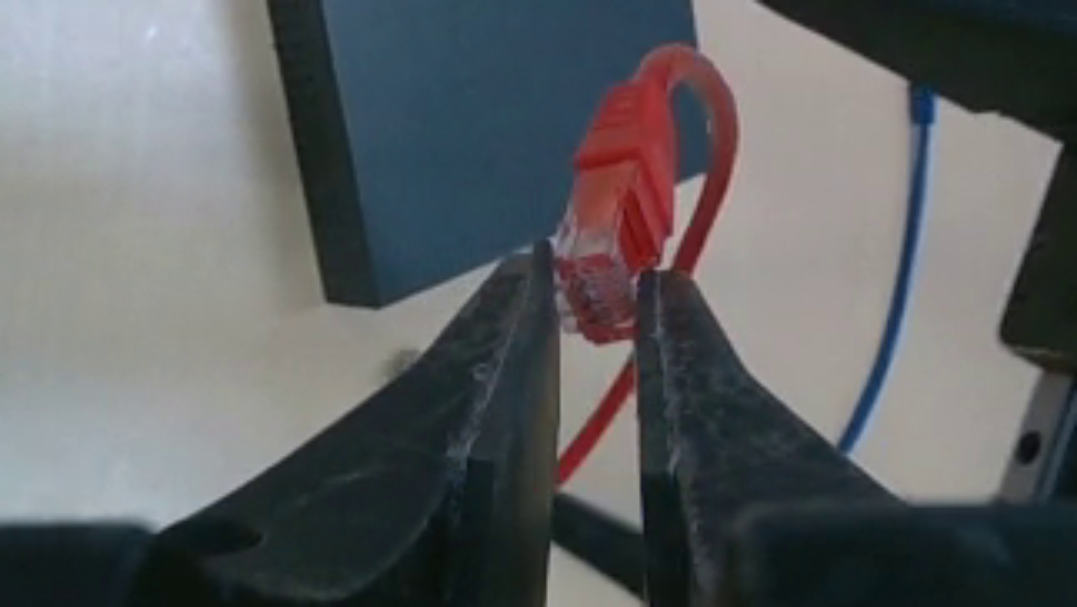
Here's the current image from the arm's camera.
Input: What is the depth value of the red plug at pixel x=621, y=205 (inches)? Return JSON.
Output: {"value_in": 5.8}
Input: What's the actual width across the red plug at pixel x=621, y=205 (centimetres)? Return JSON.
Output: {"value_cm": 1.2}
